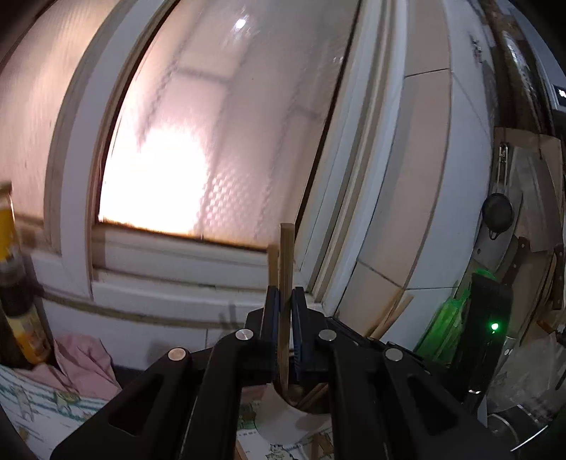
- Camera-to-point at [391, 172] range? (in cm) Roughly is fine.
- 28 cm
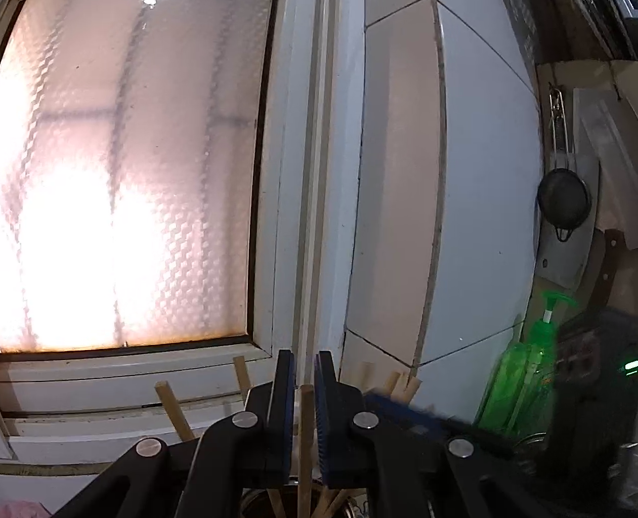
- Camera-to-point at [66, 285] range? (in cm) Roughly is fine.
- 23 cm
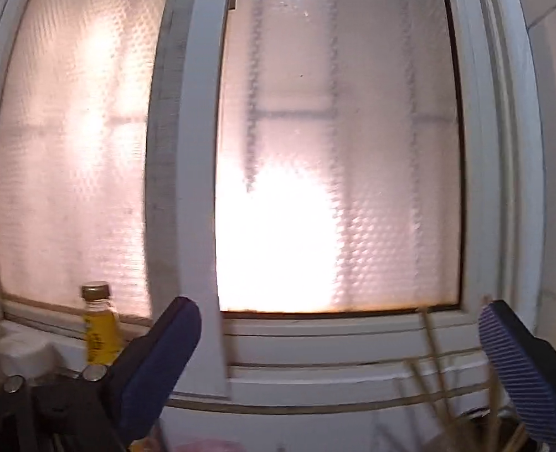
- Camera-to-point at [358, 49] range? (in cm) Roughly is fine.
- 39 cm
